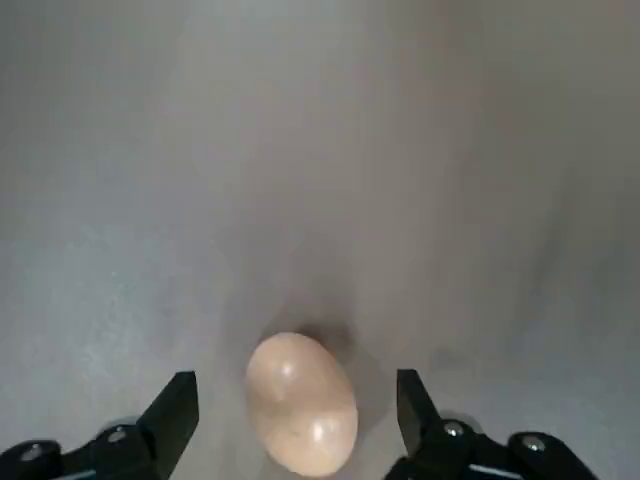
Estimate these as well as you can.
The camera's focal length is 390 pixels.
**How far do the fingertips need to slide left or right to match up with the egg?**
Roughly 0.1 cm to the right.

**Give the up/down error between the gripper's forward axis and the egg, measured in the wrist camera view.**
I'd say 0.4 cm down.

